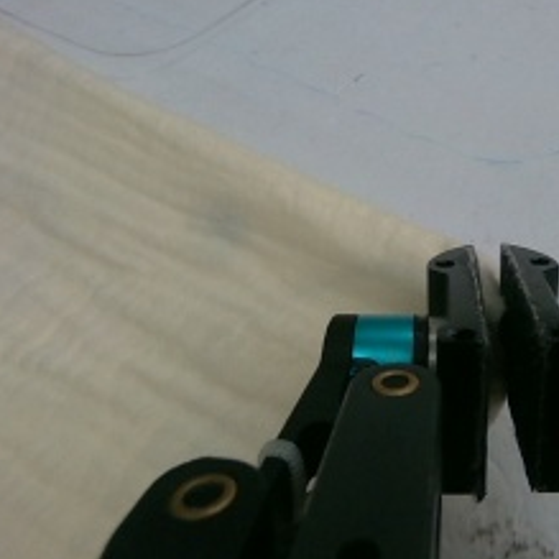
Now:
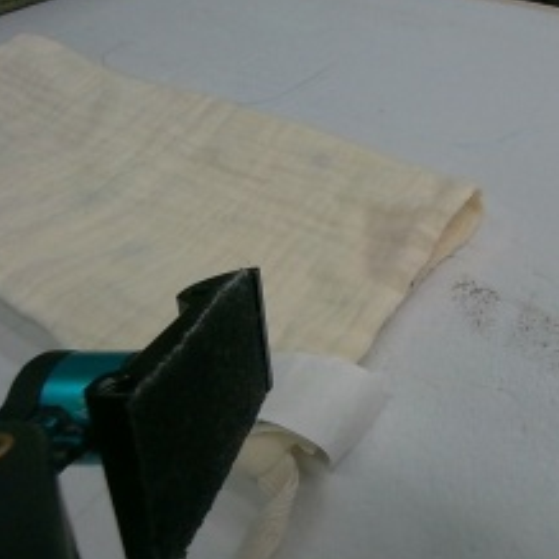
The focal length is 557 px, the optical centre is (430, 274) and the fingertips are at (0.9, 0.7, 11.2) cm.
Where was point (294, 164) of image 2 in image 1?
[181, 234]
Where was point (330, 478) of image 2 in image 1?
out of view
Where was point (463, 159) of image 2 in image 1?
[494, 190]
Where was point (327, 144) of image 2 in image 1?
[239, 180]
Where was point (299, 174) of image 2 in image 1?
[188, 259]
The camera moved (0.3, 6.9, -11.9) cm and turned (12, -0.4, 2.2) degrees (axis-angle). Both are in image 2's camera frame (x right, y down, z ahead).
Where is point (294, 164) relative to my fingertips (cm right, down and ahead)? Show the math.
In image 1: (181, 234)
Lens distortion: small
Corrected for the turn = (181, 234) rotated by (-12, 0.4, -2.2) degrees = (184, 361)
Disparity in y = 361 − 164 = 197 px
Pixels from centre = 361 − 274 = 87 px
Depth = (focal length × move down − pixels from centre × move ahead) ÷ disparity = (557 × 6.9 − 87 × (-11.9)) ÷ 197 = (3843.3 − (-1035.3)) ÷ 197 = 4878.6 ÷ 197 = 24.8 cm
Right of the camera = (x − centre x) × depth ÷ focal length = (294 − 430) × 24.8 ÷ 557 = -6.1 cm
Down from the camera = (y − centre y) × depth ÷ focal length = (164 − 274) × 24.8 ÷ 557 = -4.9 cm
From the fingertips = (right, down, depth) − fingertips = (-6.1, -4.9, 24.8) − (0.9, 0.7, 11.2) = (-7.0, -5.6, 13.6) cm
Is that point where the fingertips would close? no
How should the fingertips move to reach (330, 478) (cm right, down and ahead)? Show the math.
In image 1: out of view, so can't triangulate
Estimated depth ≈ 15.6 cm
Right of the camera = (x − centre x) × depth ÷ focal length = (330 − 430) × 15.6 ÷ 557 = -2.8 cm
Down from the camera = (y − centre y) × depth ÷ focal length = (478 − 274) × 15.6 ÷ 557 = 5.7 cm
From the fingertips = (right, down, depth) − fingertips = (-2.8, 5.7, 15.6) − (0.9, 0.7, 11.2) = (-3.7, 5.0, 4.4) cm
Is that point where the fingertips would close? no
